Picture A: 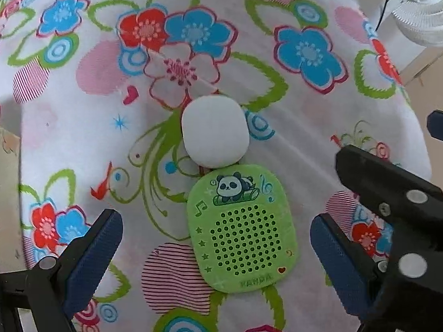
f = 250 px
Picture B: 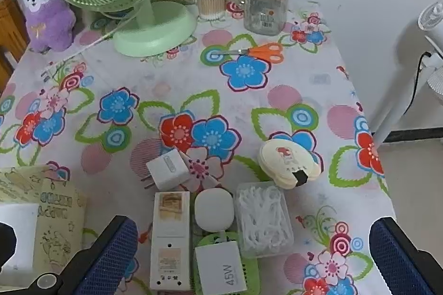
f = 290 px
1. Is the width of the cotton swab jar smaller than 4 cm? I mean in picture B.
No.
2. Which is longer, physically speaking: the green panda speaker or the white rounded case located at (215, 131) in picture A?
The green panda speaker.
